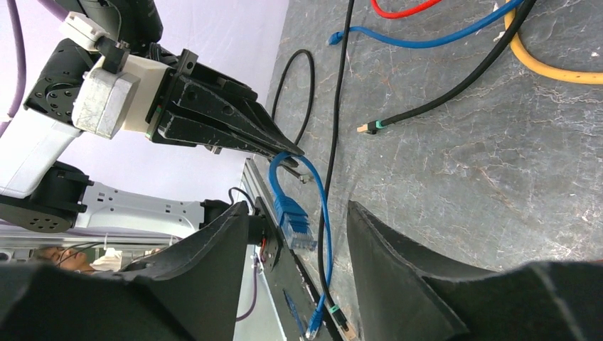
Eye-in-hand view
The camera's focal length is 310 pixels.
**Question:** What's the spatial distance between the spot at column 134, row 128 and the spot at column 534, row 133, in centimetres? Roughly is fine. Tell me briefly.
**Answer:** Roughly 29 centimeters.

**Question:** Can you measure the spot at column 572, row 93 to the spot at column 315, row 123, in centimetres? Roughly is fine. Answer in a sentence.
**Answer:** It comes to 36 centimeters.

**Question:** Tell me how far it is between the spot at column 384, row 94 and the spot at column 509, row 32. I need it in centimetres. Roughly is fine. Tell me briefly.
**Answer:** Close to 15 centimeters.

